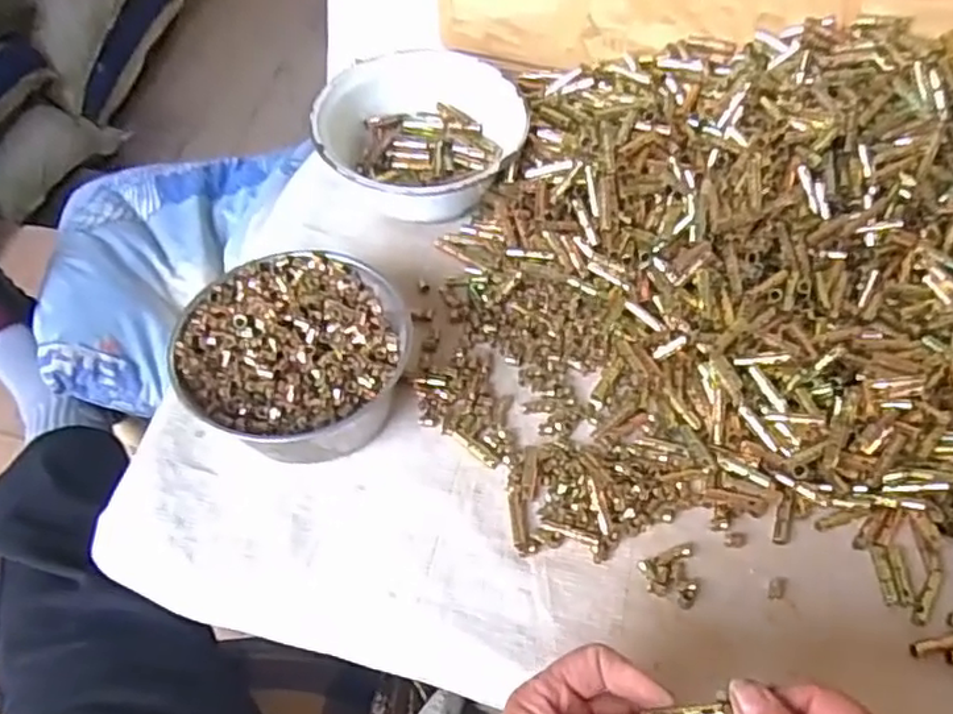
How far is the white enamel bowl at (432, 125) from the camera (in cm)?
64.4
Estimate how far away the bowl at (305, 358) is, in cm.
53.7
